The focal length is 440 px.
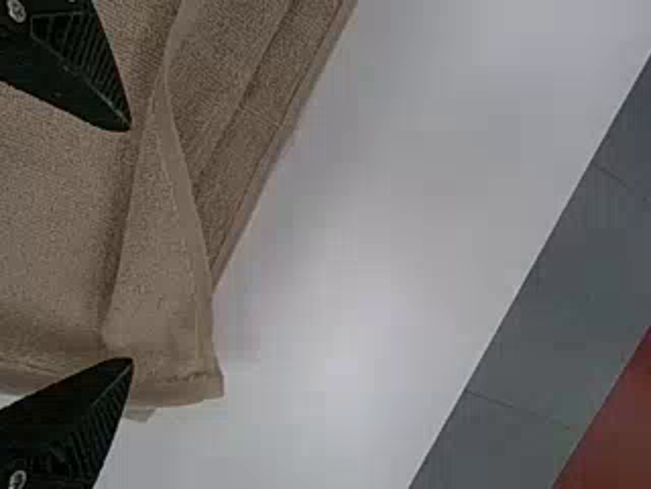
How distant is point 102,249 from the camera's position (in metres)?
0.236

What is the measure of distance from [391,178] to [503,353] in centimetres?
134.9

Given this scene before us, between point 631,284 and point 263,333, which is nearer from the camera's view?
point 263,333

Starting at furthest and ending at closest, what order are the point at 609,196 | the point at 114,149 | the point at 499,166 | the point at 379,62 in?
the point at 609,196 > the point at 499,166 > the point at 379,62 > the point at 114,149

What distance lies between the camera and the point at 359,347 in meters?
0.312

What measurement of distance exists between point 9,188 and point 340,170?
0.180m

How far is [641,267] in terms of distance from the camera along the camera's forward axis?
158.1 centimetres

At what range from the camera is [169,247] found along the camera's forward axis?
0.793 feet

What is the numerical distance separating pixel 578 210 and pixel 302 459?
1.374 m

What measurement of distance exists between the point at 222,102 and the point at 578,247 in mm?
1491

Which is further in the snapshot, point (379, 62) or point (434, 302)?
point (434, 302)

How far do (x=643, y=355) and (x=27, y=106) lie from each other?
2.092m

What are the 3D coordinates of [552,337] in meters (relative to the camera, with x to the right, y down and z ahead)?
(0.763, 0.312, 1.515)

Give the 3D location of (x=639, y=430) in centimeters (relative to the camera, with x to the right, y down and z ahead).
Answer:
(128.6, 76.3, 185.2)

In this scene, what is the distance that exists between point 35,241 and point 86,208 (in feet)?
0.102

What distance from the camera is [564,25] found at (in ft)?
0.969

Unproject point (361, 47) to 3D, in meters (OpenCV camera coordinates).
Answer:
(0.021, -0.115, 0.258)

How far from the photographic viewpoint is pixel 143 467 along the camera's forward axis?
28.5 centimetres

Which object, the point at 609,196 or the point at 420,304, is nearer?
the point at 420,304

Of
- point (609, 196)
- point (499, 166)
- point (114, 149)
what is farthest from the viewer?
point (609, 196)

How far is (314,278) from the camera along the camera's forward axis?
0.943ft

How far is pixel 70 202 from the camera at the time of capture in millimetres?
226

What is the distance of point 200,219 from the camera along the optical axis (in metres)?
0.246
